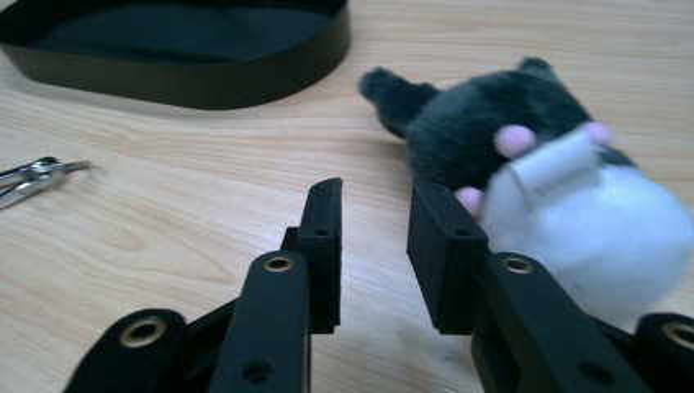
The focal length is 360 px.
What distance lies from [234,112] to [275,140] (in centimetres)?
4.1

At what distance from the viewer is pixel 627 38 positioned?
0.754 feet

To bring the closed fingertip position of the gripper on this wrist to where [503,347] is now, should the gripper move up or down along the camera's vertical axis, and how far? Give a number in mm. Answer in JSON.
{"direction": "down", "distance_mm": 21}

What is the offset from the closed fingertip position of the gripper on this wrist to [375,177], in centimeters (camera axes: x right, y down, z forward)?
(0.5, -1.5, 5.8)

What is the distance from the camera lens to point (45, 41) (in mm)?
315

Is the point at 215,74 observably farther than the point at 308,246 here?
Yes

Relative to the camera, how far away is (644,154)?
0.16 meters

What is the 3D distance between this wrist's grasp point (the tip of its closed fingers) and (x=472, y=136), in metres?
0.04

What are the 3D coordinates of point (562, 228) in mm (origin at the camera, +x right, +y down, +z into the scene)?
(53, 8, 87)

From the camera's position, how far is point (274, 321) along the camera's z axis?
0.06m

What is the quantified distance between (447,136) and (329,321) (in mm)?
78

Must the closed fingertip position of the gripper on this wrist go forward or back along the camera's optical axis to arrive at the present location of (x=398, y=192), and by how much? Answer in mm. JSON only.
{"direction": "forward", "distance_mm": 51}

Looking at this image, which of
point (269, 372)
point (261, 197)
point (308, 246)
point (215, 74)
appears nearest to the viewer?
point (269, 372)

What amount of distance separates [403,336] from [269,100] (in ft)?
0.52

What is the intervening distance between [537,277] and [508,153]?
5.5 centimetres

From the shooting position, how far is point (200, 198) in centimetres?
17.3

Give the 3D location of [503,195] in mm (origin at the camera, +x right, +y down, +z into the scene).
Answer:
(44, 0, 99)

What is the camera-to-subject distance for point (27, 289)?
0.487 ft

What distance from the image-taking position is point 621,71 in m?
0.21

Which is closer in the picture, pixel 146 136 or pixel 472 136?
pixel 472 136

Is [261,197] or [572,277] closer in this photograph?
[572,277]

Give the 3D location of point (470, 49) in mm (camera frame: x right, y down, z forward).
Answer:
(83, -98, 238)

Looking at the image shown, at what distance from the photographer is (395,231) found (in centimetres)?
15.0

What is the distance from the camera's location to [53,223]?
0.17 metres

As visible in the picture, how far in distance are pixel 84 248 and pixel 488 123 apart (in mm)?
178

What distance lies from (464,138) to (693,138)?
0.434ft

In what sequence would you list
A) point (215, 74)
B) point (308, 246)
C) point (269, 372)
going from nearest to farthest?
1. point (269, 372)
2. point (308, 246)
3. point (215, 74)
